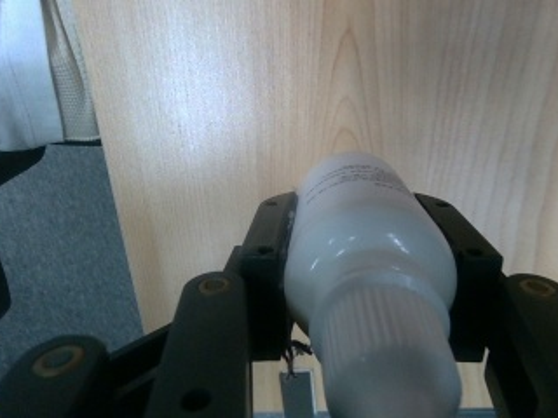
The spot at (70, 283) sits 102.9 centimetres from the camera.
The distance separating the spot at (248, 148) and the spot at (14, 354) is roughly 126.7 centimetres.
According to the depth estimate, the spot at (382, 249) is 7.1 centimetres from the camera.
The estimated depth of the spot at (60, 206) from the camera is 94.2 centimetres.
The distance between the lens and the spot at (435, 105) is 18.3 centimetres.
